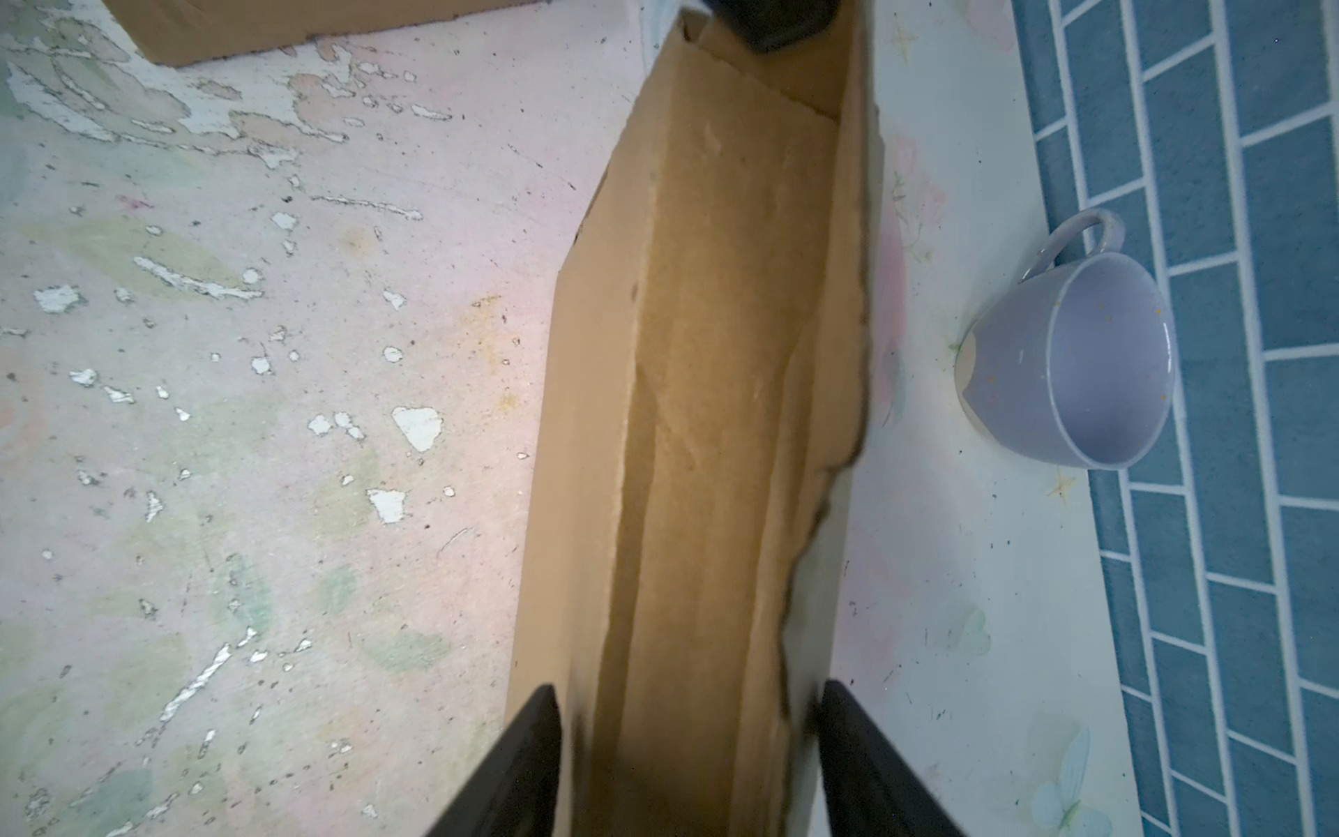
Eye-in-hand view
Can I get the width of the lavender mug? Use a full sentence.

For the lavender mug, the width is 124 millimetres.

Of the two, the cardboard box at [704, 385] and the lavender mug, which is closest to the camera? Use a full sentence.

For the cardboard box at [704, 385] versus the lavender mug, closer to the camera is the cardboard box.

